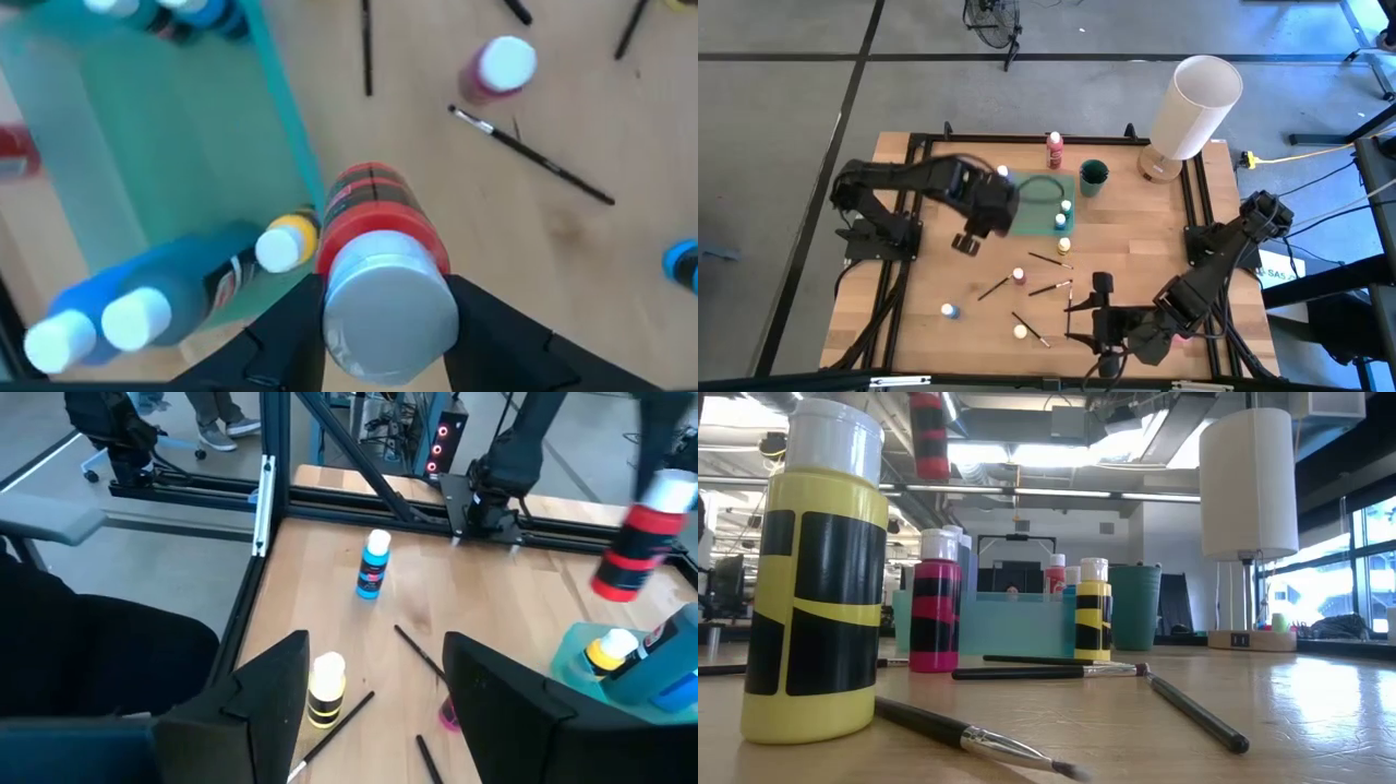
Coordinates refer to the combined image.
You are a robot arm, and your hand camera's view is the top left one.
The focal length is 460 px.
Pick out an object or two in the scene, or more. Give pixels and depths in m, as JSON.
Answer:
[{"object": "red paint bottle", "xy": [369, 213], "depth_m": 0.113}, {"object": "tray", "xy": [152, 126], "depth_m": 0.379}]

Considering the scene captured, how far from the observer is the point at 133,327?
8.75 inches

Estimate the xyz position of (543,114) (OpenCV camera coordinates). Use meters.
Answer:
(0.142, -0.059, 0.338)

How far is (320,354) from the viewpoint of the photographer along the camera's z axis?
0.285ft

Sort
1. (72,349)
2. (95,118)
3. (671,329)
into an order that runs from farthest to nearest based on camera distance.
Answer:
(95,118) → (671,329) → (72,349)

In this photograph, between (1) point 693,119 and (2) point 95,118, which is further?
(2) point 95,118

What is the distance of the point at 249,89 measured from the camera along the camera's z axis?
36.4 cm

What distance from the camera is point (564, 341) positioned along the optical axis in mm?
70

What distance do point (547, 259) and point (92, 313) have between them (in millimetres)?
315

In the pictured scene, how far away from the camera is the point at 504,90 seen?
251mm

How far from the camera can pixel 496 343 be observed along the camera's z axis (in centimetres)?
7.1

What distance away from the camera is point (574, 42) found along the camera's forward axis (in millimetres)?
329

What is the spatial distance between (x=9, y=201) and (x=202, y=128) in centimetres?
20.3

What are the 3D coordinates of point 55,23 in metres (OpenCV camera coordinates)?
(-0.216, -0.127, 0.332)

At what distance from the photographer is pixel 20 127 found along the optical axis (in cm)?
38.7

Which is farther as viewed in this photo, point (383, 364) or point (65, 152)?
point (65, 152)

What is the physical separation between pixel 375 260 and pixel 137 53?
359 mm

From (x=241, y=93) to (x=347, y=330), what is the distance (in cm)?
31.0
